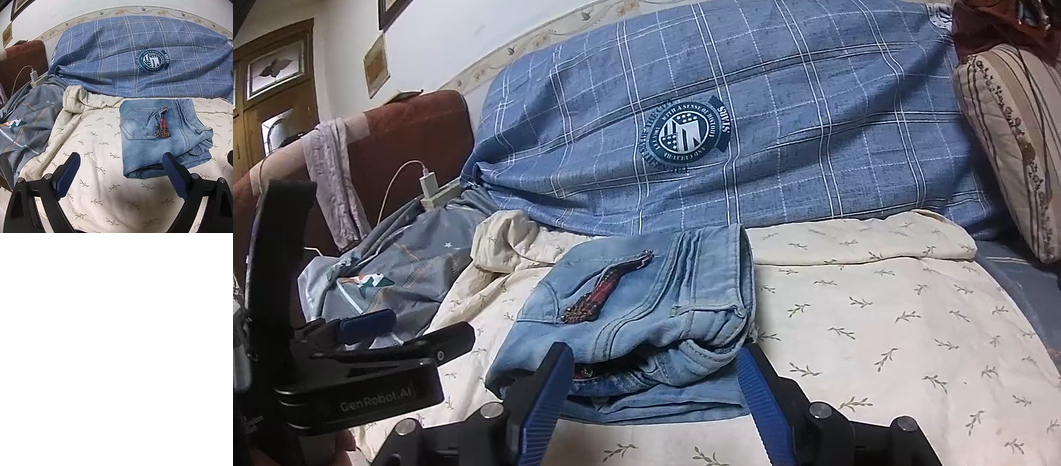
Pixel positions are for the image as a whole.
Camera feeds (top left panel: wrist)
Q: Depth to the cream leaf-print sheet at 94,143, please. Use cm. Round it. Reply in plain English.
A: Seen from the camera, the cream leaf-print sheet at 94,143 lies at a depth of 29cm.
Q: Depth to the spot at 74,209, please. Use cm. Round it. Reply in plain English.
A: Seen from the camera, the spot at 74,209 lies at a depth of 15cm.
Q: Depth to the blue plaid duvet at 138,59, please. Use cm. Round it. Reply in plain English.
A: Seen from the camera, the blue plaid duvet at 138,59 lies at a depth of 44cm.
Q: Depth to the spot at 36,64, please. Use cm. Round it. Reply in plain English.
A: Seen from the camera, the spot at 36,64 lies at a depth of 66cm.
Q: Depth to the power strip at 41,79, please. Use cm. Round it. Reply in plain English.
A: Seen from the camera, the power strip at 41,79 lies at a depth of 48cm.
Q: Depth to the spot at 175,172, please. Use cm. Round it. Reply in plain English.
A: Seen from the camera, the spot at 175,172 lies at a depth of 7cm.
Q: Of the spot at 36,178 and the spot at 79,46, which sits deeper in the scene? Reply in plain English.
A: Checking the spot at 36,178 against the spot at 79,46, the farther from the camera turns out to be the spot at 79,46.
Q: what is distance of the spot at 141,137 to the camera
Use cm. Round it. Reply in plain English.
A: The distance between the lens and the spot at 141,137 is 20cm.
